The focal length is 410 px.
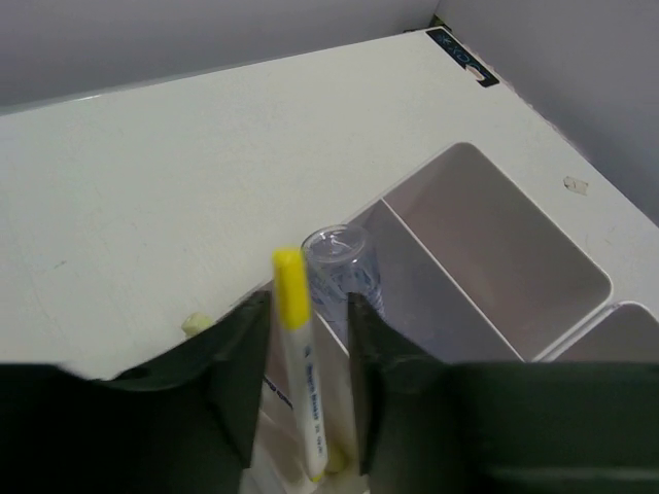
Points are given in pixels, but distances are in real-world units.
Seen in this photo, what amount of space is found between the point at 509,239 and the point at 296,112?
0.796 ft

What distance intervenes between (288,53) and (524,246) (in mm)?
380

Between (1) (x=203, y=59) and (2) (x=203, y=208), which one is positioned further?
(1) (x=203, y=59)

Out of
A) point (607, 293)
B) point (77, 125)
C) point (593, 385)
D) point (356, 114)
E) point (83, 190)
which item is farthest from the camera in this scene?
point (356, 114)

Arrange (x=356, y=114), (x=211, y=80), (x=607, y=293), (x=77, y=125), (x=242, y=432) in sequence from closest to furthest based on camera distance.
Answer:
(x=242, y=432), (x=607, y=293), (x=77, y=125), (x=211, y=80), (x=356, y=114)

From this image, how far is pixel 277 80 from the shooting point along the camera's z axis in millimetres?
388

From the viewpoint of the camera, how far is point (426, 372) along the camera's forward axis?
0.072m

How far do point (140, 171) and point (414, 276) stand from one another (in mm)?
220

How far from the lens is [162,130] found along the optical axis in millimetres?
322

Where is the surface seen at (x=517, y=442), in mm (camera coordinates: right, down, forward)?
(15, 14, 30)

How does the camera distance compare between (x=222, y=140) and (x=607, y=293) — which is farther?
(x=222, y=140)

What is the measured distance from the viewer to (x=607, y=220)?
1.335 ft

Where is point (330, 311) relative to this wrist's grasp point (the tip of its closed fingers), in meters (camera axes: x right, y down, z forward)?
(0.009, 0.009, 0.025)

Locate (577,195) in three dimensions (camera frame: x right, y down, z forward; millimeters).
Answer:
(265, -58, 415)

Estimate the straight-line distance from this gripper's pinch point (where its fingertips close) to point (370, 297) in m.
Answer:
0.034

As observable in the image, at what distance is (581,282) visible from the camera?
0.576 ft

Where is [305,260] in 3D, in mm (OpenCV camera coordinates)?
(-7, 4, 165)

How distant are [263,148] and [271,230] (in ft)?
0.266

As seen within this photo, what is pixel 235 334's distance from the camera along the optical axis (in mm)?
97

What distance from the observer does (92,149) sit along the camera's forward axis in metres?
0.296

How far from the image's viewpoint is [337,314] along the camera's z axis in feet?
0.571

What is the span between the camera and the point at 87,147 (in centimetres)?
29.6

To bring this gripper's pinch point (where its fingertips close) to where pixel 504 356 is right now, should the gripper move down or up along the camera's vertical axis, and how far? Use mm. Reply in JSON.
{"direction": "down", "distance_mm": 27}

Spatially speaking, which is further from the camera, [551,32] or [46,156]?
[551,32]

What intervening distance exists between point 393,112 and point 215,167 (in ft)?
0.642

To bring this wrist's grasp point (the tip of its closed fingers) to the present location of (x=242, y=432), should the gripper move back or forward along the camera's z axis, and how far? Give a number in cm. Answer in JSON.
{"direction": "back", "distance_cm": 5.6}

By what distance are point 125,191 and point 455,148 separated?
22.3cm
